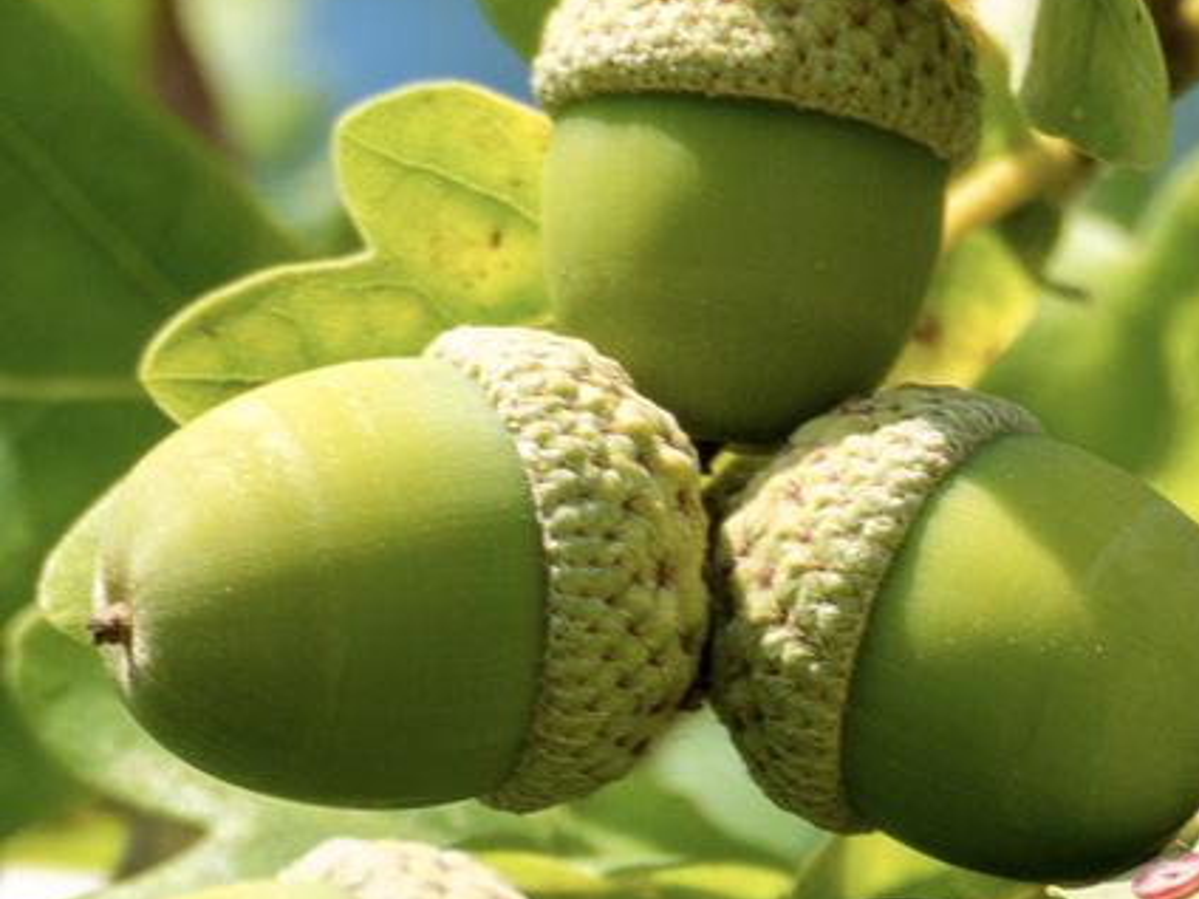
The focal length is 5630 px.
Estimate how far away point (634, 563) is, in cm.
24.8
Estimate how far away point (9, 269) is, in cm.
32.2
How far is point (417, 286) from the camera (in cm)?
28.1
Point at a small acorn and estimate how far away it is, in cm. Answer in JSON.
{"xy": [414, 575], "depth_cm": 24.1}
